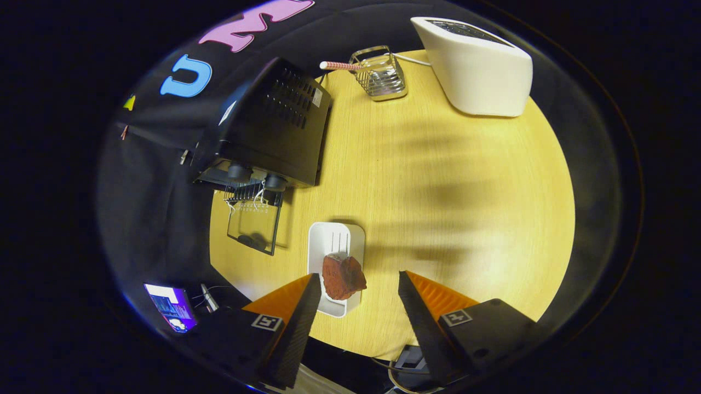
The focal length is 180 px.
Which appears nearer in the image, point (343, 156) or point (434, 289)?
point (434, 289)

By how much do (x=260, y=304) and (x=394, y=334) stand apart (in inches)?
9.67

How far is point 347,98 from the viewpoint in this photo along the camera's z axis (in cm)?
34.9

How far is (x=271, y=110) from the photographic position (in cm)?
21.0

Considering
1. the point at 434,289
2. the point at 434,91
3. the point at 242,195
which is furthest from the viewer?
the point at 242,195

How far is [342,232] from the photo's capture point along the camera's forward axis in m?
0.28

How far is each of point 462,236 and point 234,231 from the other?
605 millimetres

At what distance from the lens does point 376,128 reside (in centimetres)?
29.4

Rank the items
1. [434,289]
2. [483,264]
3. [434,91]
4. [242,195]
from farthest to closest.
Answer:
[242,195]
[434,91]
[483,264]
[434,289]

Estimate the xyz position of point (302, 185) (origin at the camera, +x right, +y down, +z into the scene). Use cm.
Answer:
(-10.0, -4.0, 32.2)

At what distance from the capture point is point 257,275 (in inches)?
16.08

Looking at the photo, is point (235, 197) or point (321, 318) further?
point (235, 197)

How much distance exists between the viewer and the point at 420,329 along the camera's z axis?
0.07m

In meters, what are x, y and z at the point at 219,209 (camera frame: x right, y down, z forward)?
(-0.615, 0.026, 0.641)

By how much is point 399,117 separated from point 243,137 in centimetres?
24.9

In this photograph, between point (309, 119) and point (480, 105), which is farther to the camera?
point (309, 119)

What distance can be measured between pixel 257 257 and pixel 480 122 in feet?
1.95

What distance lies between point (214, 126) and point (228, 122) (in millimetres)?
76

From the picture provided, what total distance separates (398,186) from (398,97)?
21.2cm

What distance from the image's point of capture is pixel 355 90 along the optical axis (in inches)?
13.54

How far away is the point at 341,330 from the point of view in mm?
258

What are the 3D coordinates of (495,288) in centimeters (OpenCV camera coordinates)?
(18.9, 13.0, 15.9)

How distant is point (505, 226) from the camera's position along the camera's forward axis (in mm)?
171
